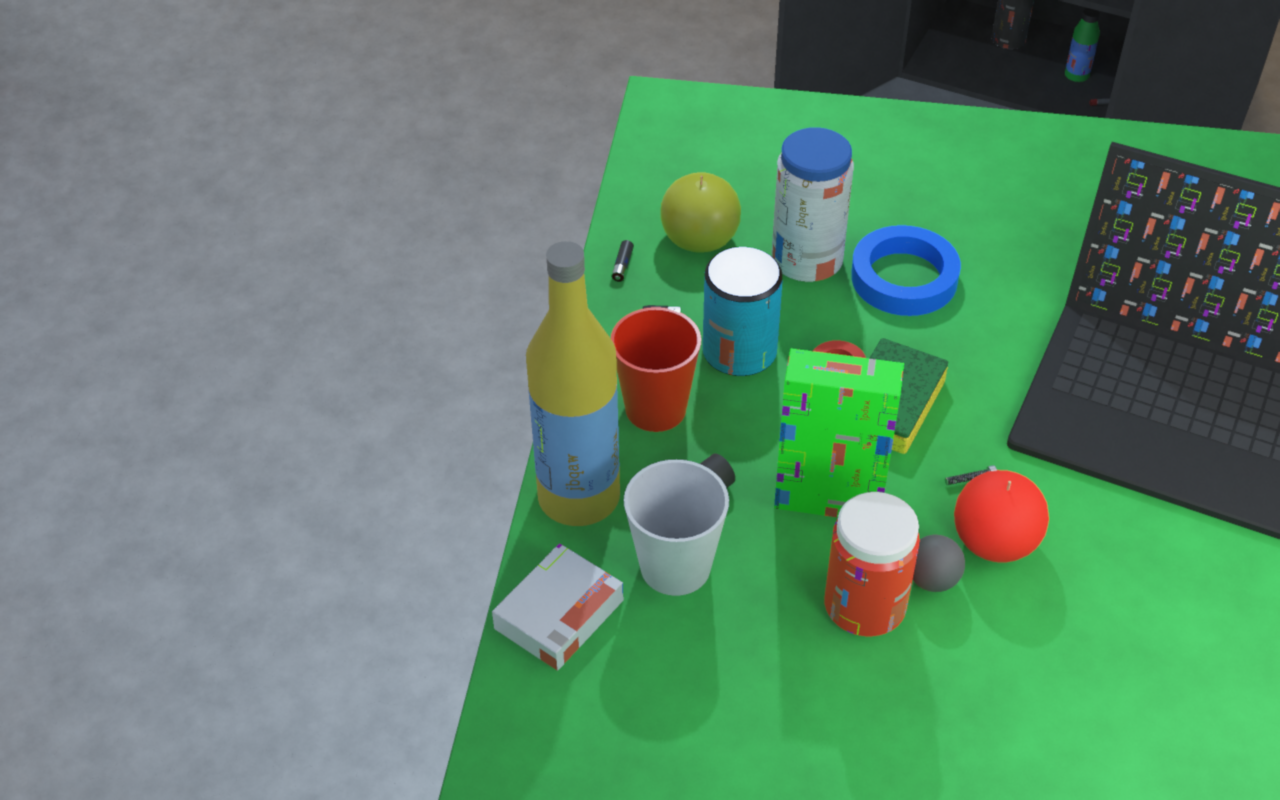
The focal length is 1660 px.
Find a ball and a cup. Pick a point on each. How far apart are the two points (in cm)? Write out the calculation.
Ball: at (938, 563), depth ≈ 141.9 cm
Cup: at (676, 514), depth ≈ 147.0 cm
Offset across the image ≈ 22.6 cm
Depth offset = 147.0 − 141.9 = 5.1 cm
Straight-line distance = √(offset across the image² + depth offset²) = √(22.6² + 5.1²) = 23.2 cm
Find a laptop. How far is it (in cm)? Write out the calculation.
Position in the image: (1169, 343)
Edges: (1142, 493), (1247, 178)
Span in pixels = √((1247 − 1142)² + (493 − 178)²) = 332 px
True span ≈ 30.6 cm
Depth = focal length × true span / span in pixels = 1660 × 30.6 / 332 = 153.0 cm
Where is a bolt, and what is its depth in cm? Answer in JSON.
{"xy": [967, 476], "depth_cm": 152.9}
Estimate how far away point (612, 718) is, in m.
1.371
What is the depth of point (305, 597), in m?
2.363
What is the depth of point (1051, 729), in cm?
136.1
